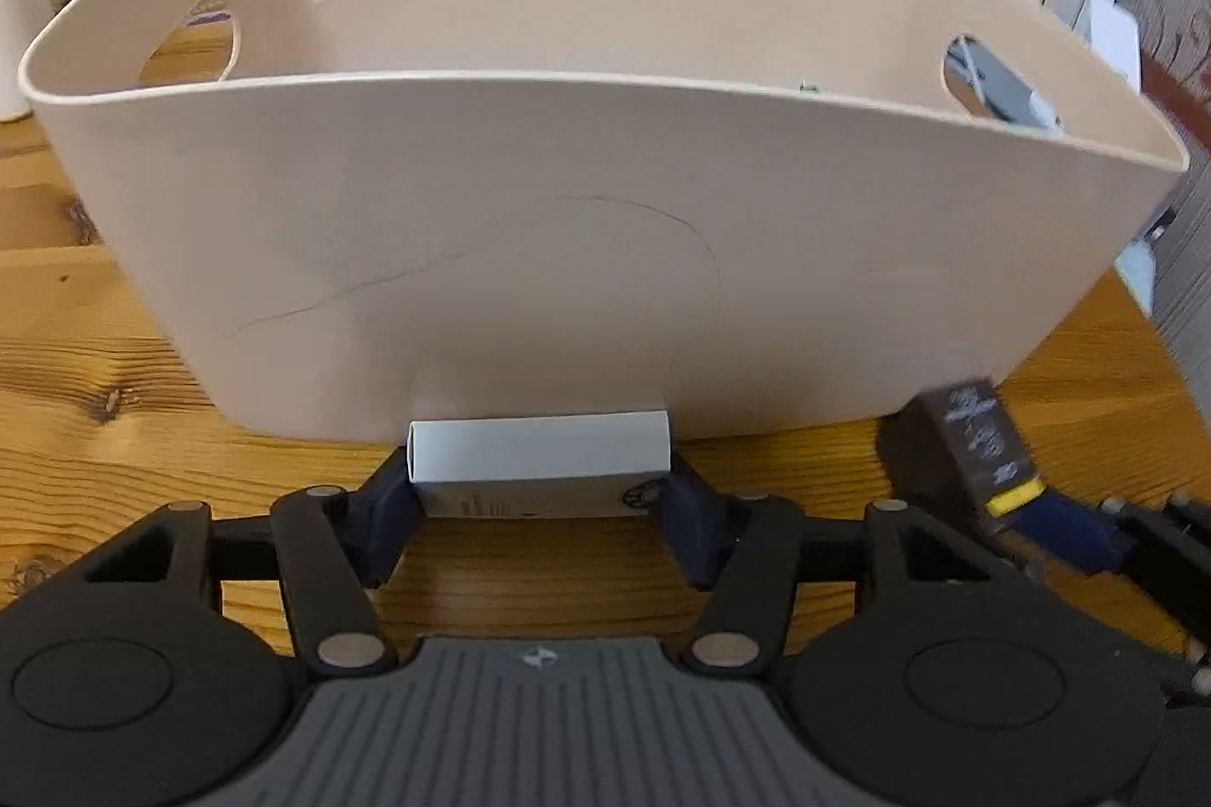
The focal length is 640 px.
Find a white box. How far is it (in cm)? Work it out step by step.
Pixel: (527, 464)
Edges: (409, 473), (670, 462)
Apparent span = sqrt((670 - 409)**2 + (473 - 462)**2) = 261 px
True span ~ 5.6 cm
Distance from the camera = focal length * true span / apparent span = 640 * 5.6 / 261 = 13.7 cm
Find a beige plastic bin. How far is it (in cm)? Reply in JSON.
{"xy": [507, 153], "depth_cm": 8.4}
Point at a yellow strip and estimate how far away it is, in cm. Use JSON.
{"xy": [1025, 492], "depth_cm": 13.5}
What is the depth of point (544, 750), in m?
0.05
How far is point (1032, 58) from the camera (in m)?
0.17
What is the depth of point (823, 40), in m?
0.27
